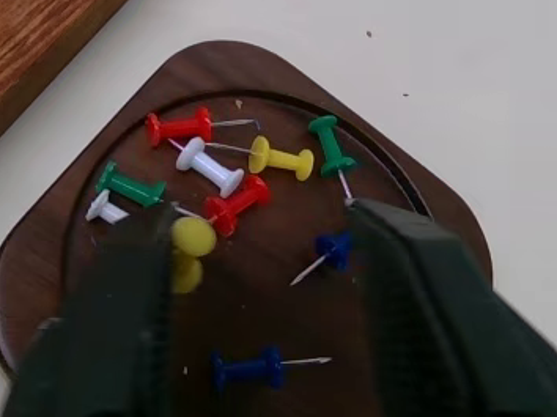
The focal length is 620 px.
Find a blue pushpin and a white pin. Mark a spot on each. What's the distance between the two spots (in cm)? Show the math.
Blue pushpin: pixel (331, 244), depth ≈ 13.6 cm
White pin: pixel (227, 180), depth ≈ 13.3 cm
Offset in the image plane ≈ 2.7 cm
Depth offset = 13.6 − 13.3 = 0.3 cm
Total distance = √(offset in the image plane² + depth offset²) = √(2.7² + 0.3²) = 2.7 cm
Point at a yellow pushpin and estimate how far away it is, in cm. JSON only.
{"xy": [261, 156], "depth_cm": 13.9}
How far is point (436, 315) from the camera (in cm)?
6.6
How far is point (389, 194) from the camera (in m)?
0.15
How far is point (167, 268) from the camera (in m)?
0.08
